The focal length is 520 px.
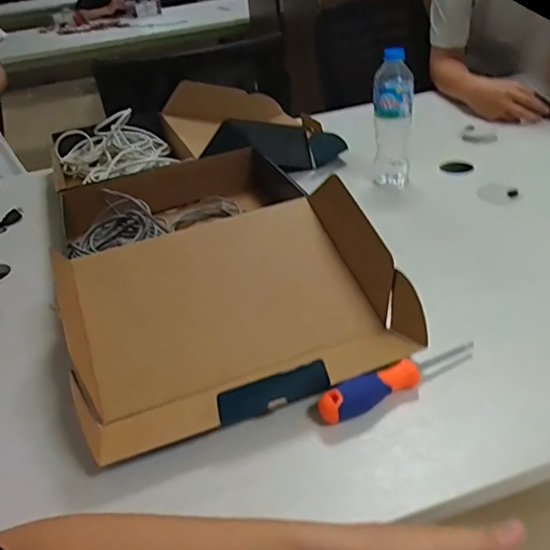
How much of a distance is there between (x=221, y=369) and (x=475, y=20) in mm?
1226

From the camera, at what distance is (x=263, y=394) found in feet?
1.617

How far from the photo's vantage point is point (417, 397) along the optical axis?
51.6 centimetres

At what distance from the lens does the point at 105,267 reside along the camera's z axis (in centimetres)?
63.4

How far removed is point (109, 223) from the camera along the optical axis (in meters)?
0.813

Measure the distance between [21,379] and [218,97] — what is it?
2.685ft

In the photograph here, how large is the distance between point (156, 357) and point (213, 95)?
0.802 meters

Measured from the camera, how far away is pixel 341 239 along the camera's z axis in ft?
2.099

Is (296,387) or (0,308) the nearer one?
(296,387)

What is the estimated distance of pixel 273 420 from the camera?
1.655 ft

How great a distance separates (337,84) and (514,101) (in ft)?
2.411

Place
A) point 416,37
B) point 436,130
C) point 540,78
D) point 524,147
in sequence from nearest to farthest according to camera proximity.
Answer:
point 524,147 < point 436,130 < point 540,78 < point 416,37

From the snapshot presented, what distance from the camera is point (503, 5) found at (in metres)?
1.323

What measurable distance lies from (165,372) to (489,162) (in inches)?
28.08

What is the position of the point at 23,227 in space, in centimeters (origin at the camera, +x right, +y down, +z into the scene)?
(-48.1, -9.2, 99.7)

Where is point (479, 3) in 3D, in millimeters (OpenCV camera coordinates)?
(516, -686, 1314)

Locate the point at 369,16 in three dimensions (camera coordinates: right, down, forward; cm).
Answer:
(29.3, -80.3, 162.0)

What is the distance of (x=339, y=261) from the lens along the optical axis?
2.122 feet

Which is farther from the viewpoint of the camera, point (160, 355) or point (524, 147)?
point (524, 147)

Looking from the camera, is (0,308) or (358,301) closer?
(358,301)

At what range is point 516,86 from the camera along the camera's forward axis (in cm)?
114.5

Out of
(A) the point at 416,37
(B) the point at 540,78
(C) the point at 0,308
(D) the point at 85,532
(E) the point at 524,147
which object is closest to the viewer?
(D) the point at 85,532

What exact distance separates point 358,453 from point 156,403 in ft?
0.711
